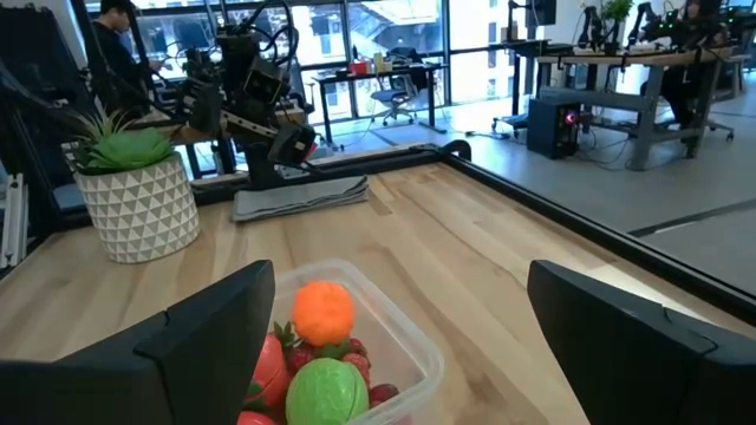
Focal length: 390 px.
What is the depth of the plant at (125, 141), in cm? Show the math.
True size ≈ 13.0 cm
Edges: (71, 145), (168, 139)
Apparent size = √((168 − 71)² + (145 − 139)²) = 97 px
Distance from the camera = focal length × true size / apparent size = 390 × 13.0 / 97 = 52.3 cm
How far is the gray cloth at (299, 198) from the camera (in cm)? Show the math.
True size ≈ 22.5 cm
Edges: (234, 207), (366, 190)
Apparent size = √((366 − 234)² + (207 − 190)²) = 133 px
Distance from the camera = focal length × true size / apparent size = 390 × 22.5 / 133 = 66.0 cm
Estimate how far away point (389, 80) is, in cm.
463.5
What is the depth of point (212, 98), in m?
0.49
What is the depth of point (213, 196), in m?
0.72
